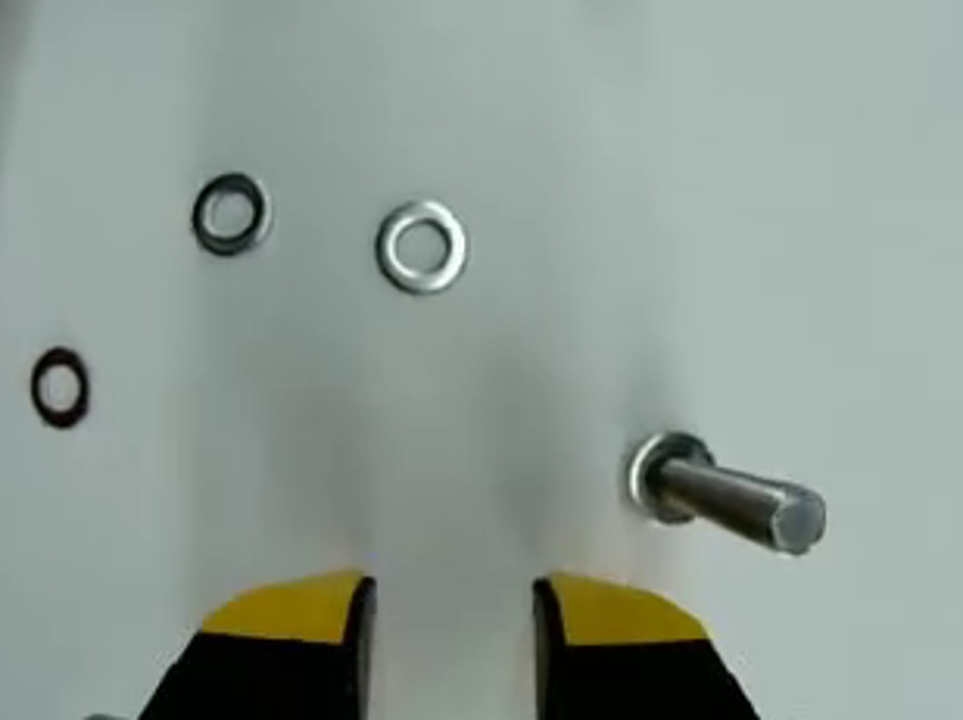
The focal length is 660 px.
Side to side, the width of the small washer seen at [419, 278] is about 0.7 inches.
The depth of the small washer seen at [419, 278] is 5.4 inches.
